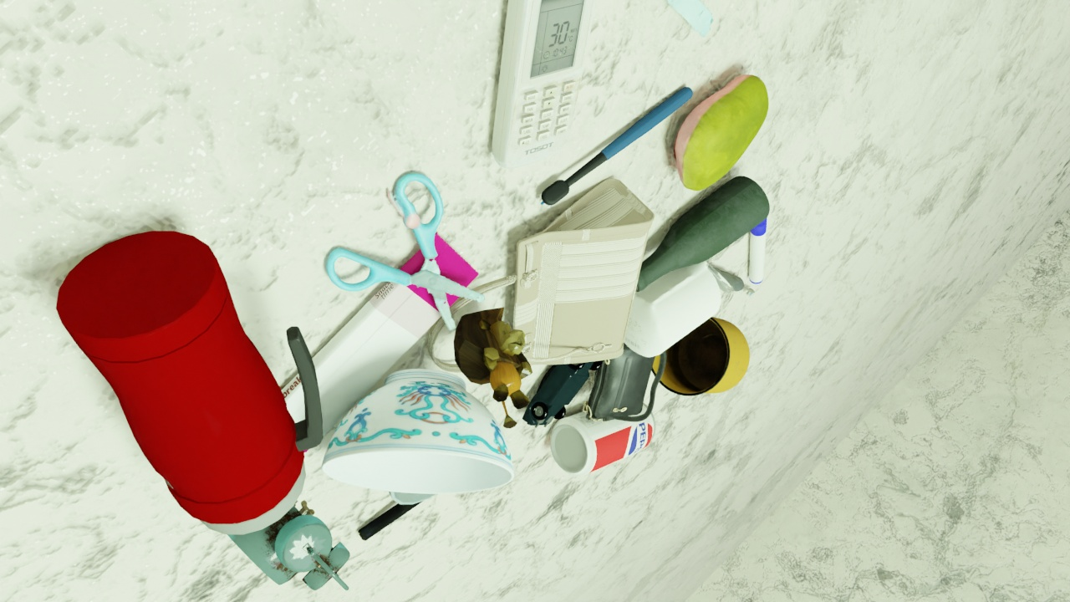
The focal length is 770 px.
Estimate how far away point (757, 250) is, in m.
0.948
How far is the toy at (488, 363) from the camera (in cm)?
59.5
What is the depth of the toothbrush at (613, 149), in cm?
62.6
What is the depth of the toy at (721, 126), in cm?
68.5
